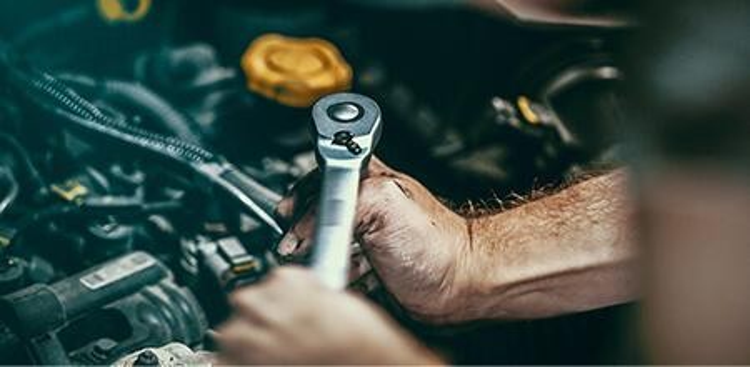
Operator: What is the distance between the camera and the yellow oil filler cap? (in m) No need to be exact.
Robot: 1.4
